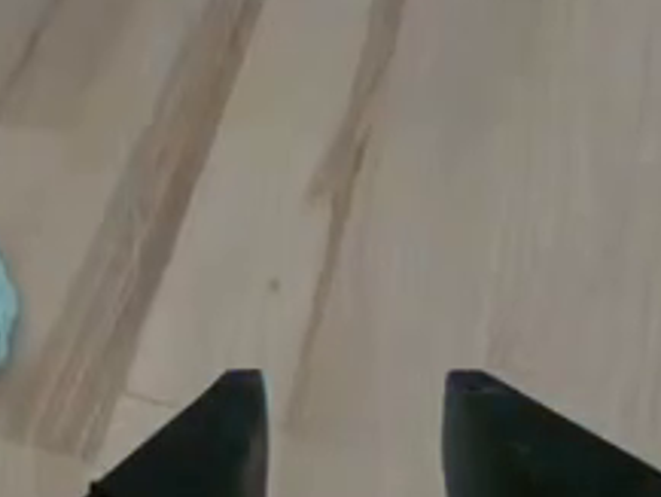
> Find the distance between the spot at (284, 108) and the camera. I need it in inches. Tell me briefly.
The distance between the lens and the spot at (284, 108) is 12.5 in.
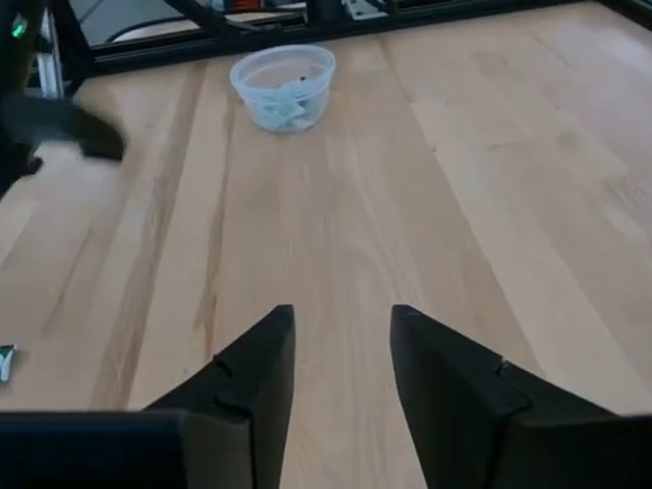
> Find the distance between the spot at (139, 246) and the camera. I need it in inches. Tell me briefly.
The distance between the lens and the spot at (139, 246) is 13.5 in.
